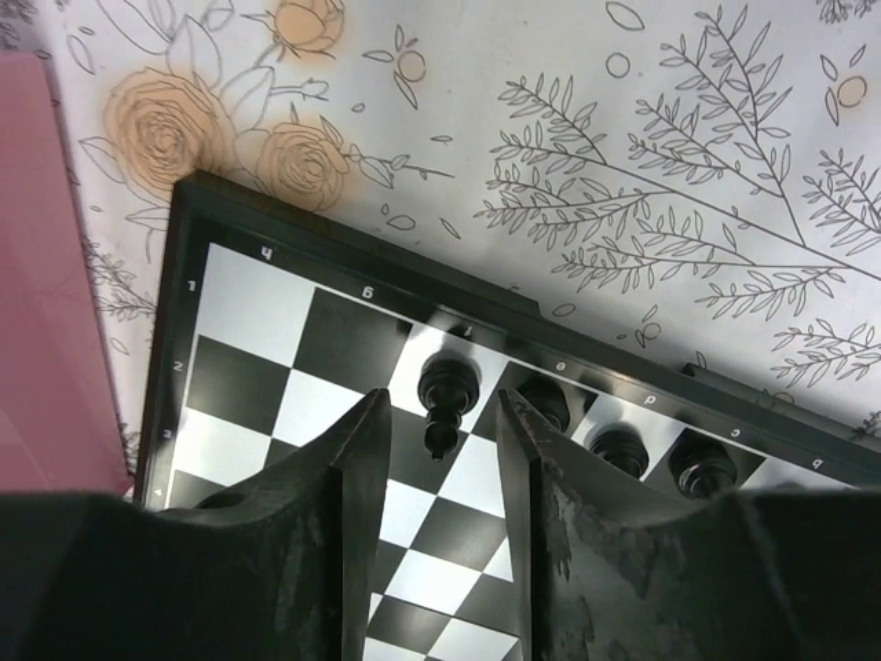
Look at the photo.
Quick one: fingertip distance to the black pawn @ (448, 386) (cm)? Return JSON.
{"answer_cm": 1.4}

